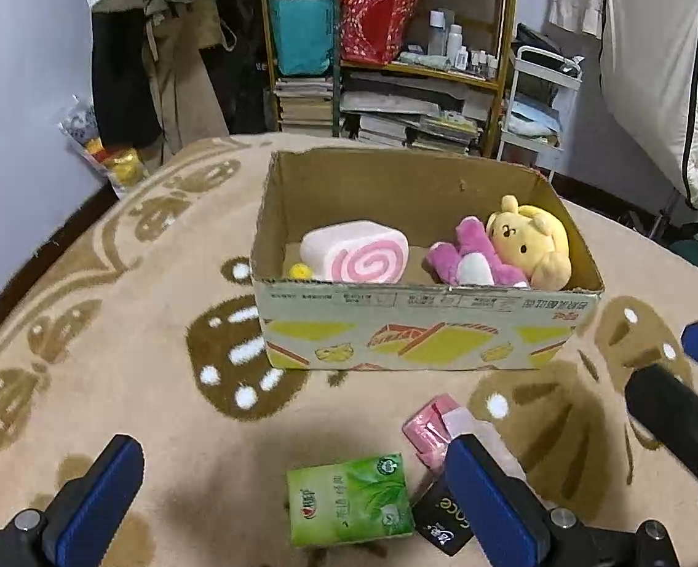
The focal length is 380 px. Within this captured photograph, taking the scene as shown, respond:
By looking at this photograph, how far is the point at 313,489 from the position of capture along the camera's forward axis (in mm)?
205

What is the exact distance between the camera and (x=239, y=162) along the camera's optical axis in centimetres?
52.8

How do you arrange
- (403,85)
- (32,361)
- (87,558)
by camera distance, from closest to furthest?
(87,558)
(32,361)
(403,85)

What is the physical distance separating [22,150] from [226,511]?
1166 mm

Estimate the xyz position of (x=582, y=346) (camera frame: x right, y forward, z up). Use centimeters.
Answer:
(23.5, 32.4, -5.3)

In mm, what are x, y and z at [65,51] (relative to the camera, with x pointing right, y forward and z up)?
(-822, 765, 772)

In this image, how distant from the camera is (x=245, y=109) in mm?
1127

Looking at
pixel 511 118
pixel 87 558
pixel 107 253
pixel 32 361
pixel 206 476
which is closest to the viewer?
pixel 87 558

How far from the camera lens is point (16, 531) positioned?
42mm

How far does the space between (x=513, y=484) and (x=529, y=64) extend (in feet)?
3.543

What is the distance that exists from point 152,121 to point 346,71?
599 mm

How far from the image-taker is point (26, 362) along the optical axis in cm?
27.5

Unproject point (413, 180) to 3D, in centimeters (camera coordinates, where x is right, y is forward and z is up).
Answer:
(5.8, 32.4, 9.1)

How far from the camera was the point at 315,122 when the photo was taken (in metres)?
1.085

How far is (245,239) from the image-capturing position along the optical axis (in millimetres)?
382

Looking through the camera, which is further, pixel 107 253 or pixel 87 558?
pixel 107 253

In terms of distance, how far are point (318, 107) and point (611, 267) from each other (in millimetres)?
912

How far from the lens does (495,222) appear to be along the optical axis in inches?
12.75

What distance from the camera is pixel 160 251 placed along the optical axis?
365 mm

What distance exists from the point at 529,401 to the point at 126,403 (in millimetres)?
333

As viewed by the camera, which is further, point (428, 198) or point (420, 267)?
point (420, 267)

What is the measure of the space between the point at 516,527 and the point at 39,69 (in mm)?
1333

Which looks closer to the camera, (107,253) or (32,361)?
(32,361)
